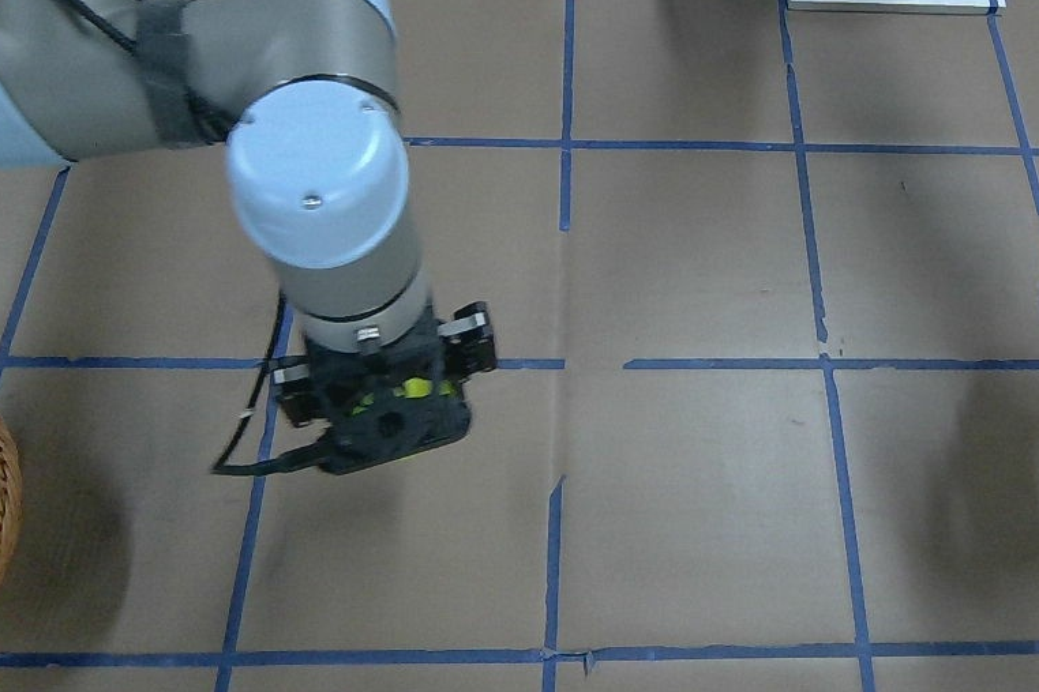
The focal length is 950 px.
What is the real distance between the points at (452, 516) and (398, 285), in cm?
35.2
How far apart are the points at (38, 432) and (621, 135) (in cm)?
58.5
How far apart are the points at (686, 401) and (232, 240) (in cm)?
45.3
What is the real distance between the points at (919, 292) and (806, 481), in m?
0.221
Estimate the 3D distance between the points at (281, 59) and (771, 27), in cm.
68.3
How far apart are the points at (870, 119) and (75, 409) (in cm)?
79.9
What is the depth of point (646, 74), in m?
1.027
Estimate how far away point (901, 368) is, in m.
0.868
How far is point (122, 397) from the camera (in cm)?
82.3
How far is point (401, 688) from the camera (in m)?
0.718
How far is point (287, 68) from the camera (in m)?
0.475
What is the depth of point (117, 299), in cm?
86.7
